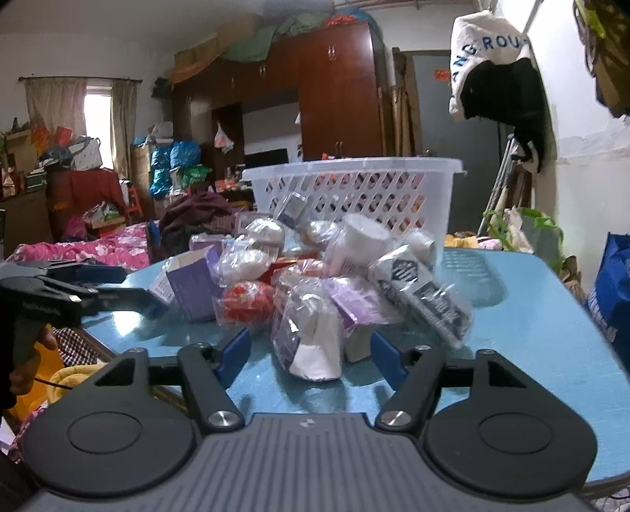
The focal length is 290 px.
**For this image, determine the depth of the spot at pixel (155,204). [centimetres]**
320.0 cm

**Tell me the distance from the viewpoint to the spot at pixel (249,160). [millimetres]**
3262 mm

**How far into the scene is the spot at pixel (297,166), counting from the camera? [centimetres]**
32.8 cm

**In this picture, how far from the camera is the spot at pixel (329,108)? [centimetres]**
241.4 cm

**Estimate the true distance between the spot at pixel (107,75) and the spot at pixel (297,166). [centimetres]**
412.1 cm

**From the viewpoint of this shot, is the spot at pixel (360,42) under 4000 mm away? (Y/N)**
Y

